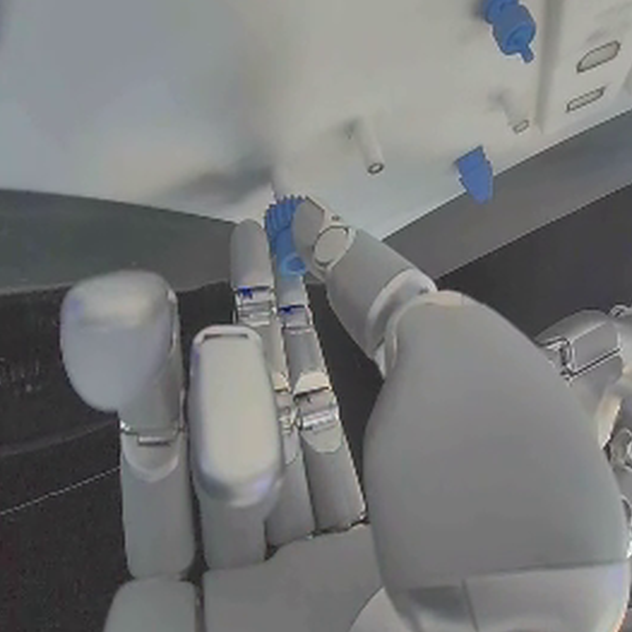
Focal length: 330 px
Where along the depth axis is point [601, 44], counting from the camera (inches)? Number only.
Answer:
3.5
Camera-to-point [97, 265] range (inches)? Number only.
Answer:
5.9
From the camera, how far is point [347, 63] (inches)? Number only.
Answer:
3.8
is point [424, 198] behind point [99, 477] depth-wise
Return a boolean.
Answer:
false
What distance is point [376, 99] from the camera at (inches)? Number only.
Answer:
4.7
